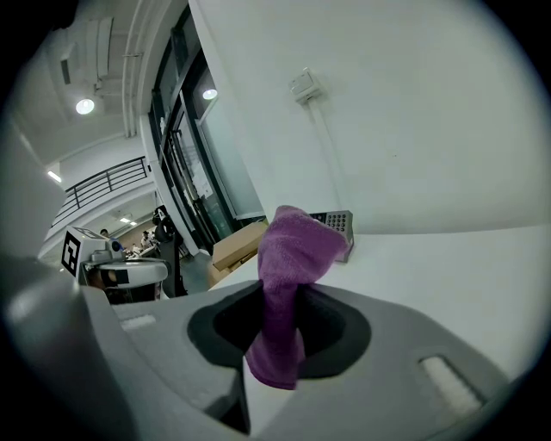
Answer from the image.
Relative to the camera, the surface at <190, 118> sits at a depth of 1.131 m.
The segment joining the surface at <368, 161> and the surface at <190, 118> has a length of 1.818 m.
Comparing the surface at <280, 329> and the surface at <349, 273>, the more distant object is the surface at <349, 273>.
